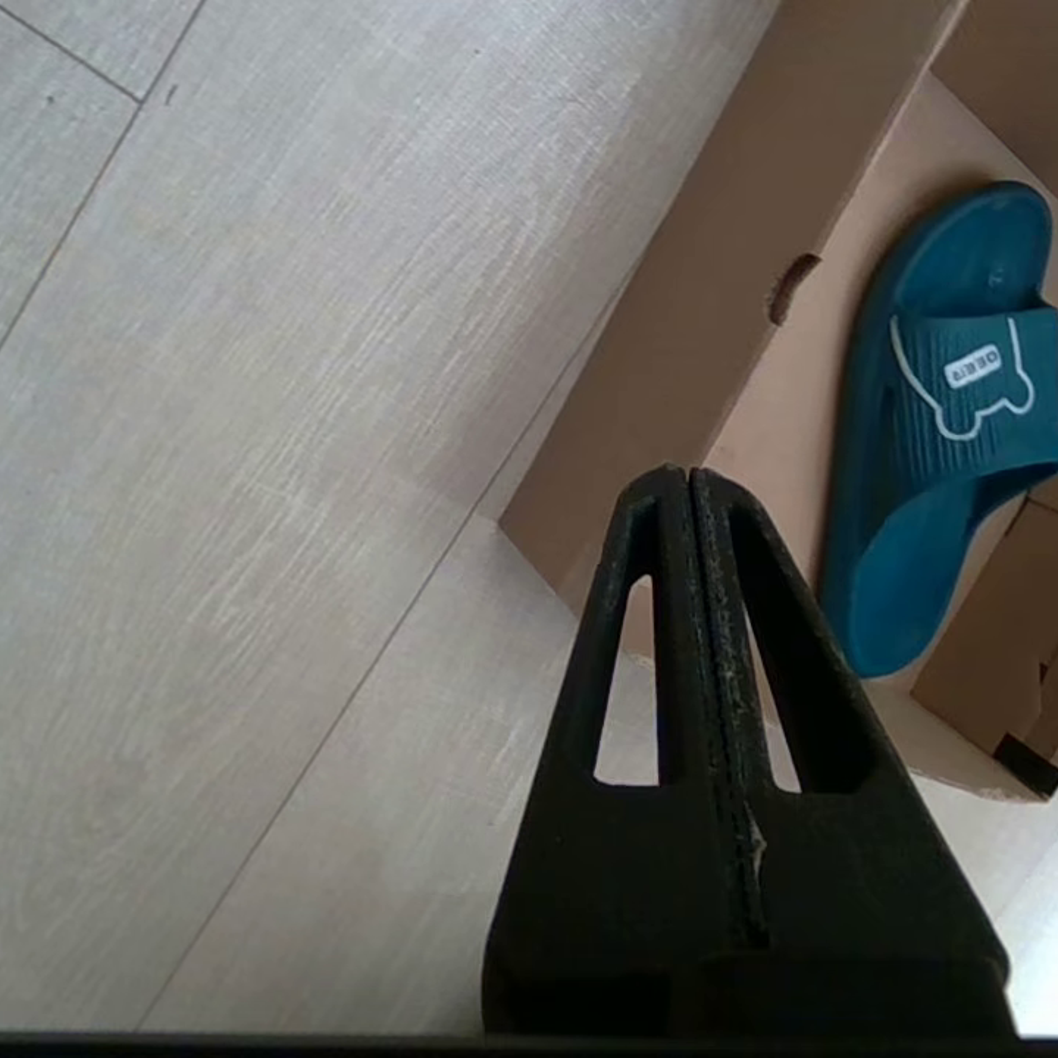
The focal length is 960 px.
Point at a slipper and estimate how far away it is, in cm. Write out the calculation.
Location: (951, 431)
Opposite edges: (926, 646), (983, 188)
Size in pixels = √((983 − 926)² + (646 − 188)²) = 462 px
Actual size ≈ 25.4 cm
Depth = focal length × actual size / size in pixels = 960 × 25.4 / 462 = 52.8 cm
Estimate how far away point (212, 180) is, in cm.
34.5
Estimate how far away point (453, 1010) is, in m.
0.536
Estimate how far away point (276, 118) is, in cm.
34.7
